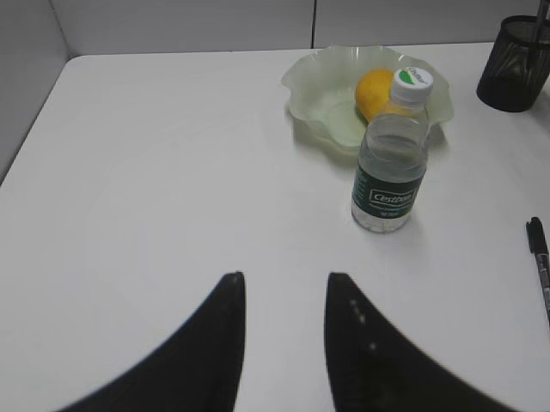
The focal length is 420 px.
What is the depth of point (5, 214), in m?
0.457
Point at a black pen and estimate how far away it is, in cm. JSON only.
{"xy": [535, 233], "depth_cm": 43.2}
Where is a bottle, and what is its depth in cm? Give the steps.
Position in the image: (392, 162)
Endpoints: (362, 144), (426, 155)
Size in the image = √((426 − 362)² + (155 − 144)²) = 65 px
Real size ≈ 5.7 cm
Distance from the camera = focal length × real size ÷ size in the image = 420 × 5.7 ÷ 65 = 36.8 cm
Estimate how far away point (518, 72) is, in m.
0.548
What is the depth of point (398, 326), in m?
0.371
